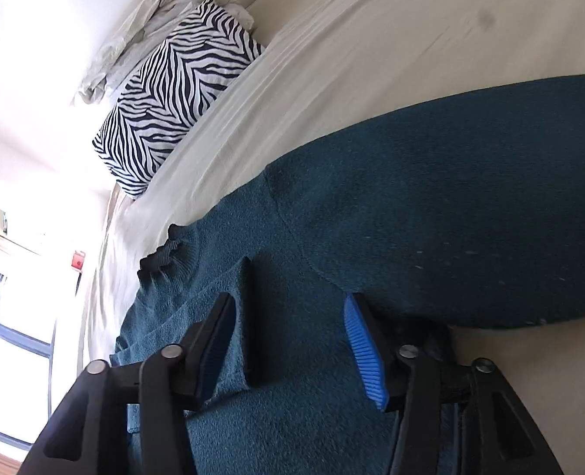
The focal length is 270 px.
> What's the distance to the pillow from the camera position?
53.9 cm
> Quick one: depth of the sweater located at column 448, row 220?
10.8 cm
> Does the spot at pixel column 310, row 414 lie farther from the camera than the spot at pixel column 164, row 48? Reply YES or NO.
NO
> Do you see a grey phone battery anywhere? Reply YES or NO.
NO
> the depth at the spot at pixel column 311, row 299?
15.2 cm
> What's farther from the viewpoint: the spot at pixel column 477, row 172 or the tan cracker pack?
can't see any tan cracker pack
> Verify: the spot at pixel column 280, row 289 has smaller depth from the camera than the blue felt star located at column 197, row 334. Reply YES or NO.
blue felt star not visible
